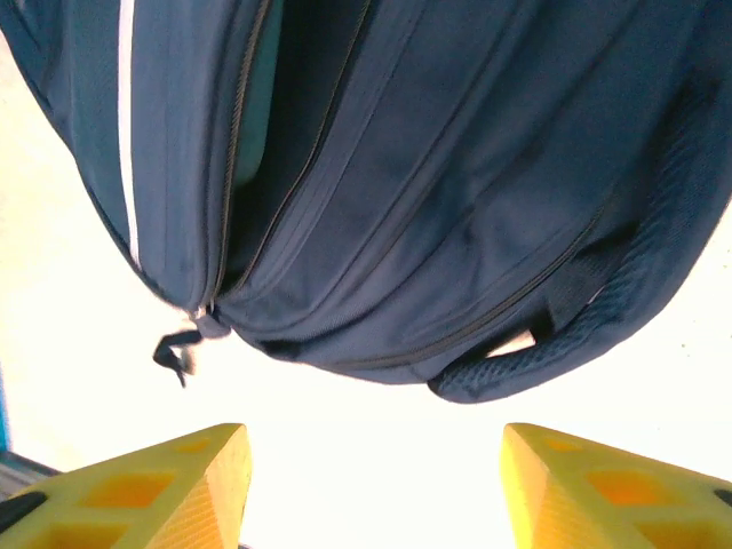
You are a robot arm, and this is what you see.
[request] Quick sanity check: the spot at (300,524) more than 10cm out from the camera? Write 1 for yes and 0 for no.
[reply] 1
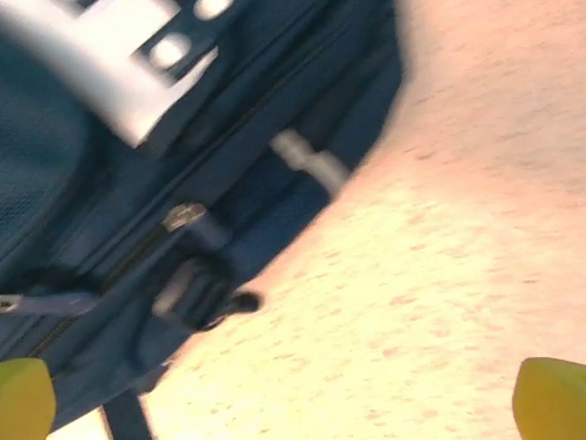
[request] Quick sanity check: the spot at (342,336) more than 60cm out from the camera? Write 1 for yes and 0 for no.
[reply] 0
